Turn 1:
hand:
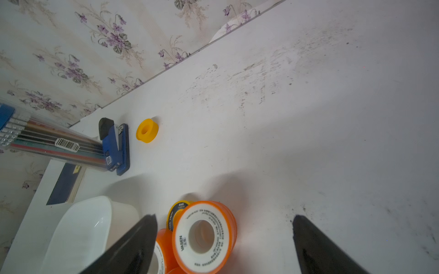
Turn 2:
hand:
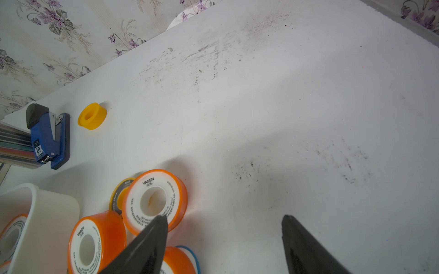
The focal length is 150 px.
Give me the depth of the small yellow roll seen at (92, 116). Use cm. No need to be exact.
approximately 33 cm
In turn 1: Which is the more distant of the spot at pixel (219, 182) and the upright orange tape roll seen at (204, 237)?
the spot at pixel (219, 182)
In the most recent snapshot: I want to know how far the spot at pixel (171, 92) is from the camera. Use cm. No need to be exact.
approximately 31 cm
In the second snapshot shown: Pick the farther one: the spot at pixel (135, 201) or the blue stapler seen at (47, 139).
the blue stapler seen at (47, 139)
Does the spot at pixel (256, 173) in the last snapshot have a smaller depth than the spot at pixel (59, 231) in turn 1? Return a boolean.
true
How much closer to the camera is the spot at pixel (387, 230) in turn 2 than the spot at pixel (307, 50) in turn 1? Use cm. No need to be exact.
15 cm
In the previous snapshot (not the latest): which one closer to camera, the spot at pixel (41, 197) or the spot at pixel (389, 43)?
the spot at pixel (389, 43)
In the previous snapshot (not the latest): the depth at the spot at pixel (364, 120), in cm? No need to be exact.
approximately 20 cm
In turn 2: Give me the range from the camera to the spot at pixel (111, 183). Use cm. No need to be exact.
approximately 26 cm
